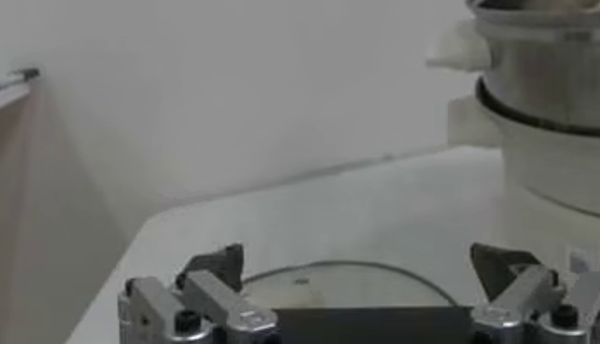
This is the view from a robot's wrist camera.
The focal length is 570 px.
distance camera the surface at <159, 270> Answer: 62.0 centimeters
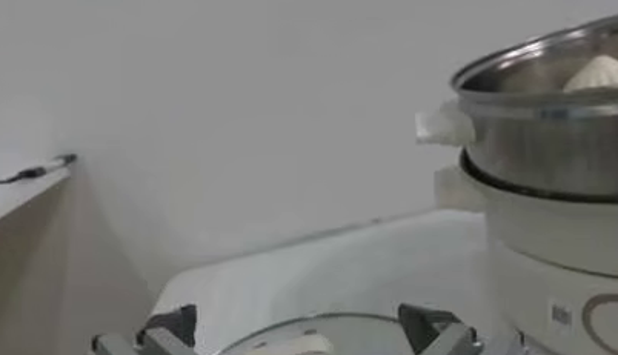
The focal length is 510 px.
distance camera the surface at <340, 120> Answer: 72.7 centimeters
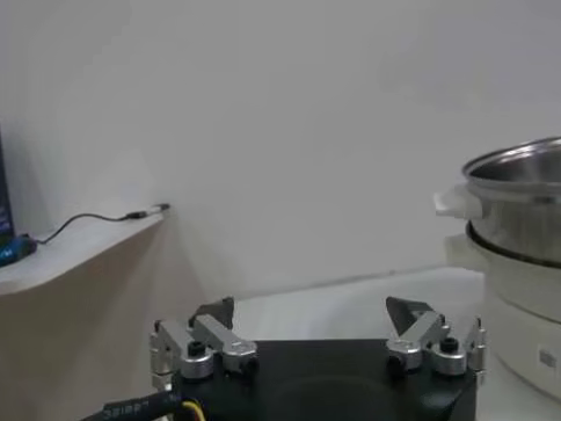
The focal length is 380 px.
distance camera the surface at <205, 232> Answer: 78.5 centimeters
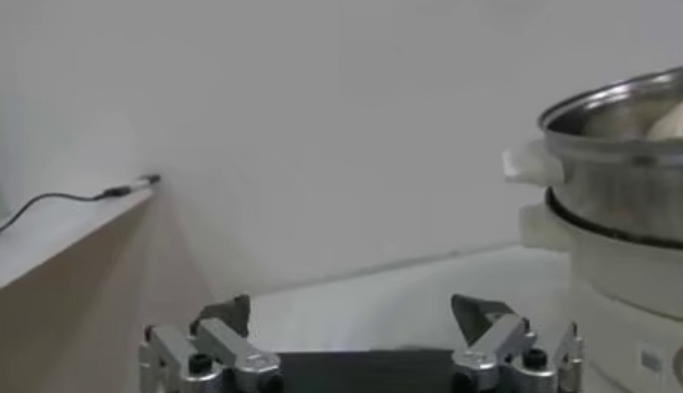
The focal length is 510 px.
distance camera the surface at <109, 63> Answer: 73.7 centimeters
